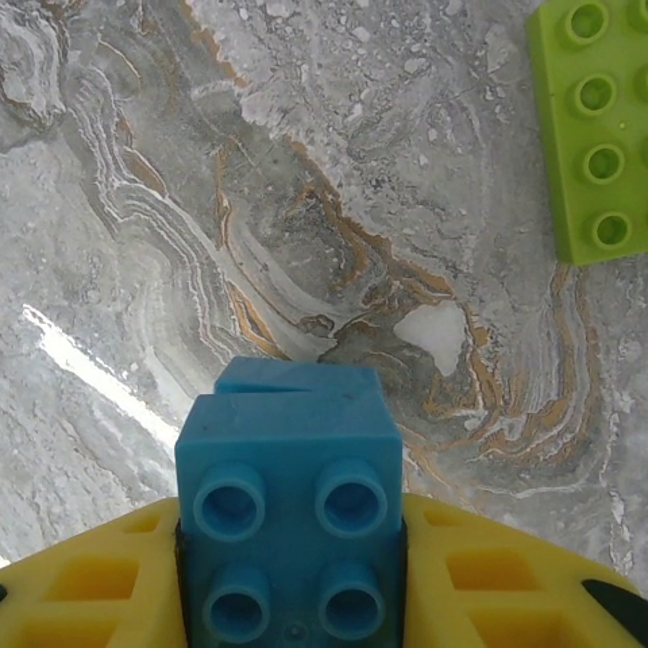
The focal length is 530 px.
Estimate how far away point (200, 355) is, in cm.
15.7
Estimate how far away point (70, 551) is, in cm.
7.2
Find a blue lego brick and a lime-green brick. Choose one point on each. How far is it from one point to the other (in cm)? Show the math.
Blue lego brick: pixel (290, 475), depth ~ 7.4 cm
Lime-green brick: pixel (612, 70), depth ~ 12.5 cm
Difference across the image ~ 11.3 cm
Depth difference = 12.5 - 7.4 = 5.1 cm
Straight-line distance = sqrt(difference across the image**2 + depth difference**2) = sqrt(11.3**2 + 5.1**2) = 12.4 cm
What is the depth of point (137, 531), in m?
0.078
